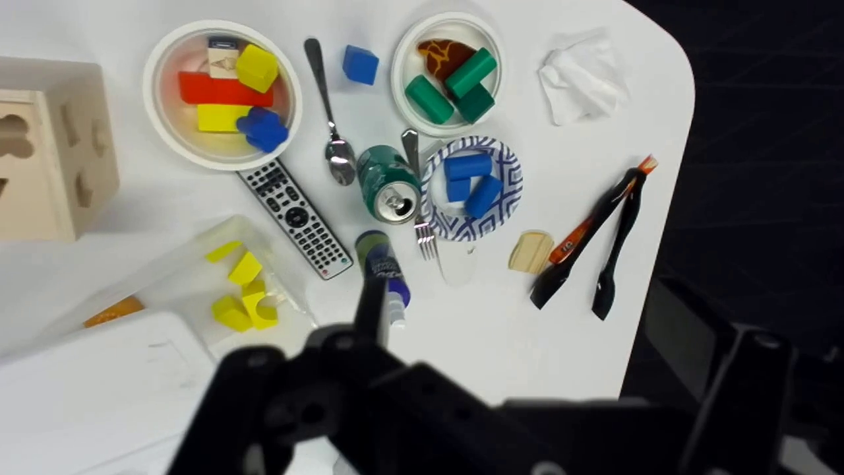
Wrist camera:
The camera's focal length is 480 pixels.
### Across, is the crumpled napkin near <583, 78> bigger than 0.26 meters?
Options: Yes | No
No

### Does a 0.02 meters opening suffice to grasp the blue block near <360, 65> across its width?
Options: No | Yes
No

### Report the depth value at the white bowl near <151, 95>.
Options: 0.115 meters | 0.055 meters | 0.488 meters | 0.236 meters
0.488 meters

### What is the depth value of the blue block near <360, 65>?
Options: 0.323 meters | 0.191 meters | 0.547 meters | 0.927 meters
0.547 meters

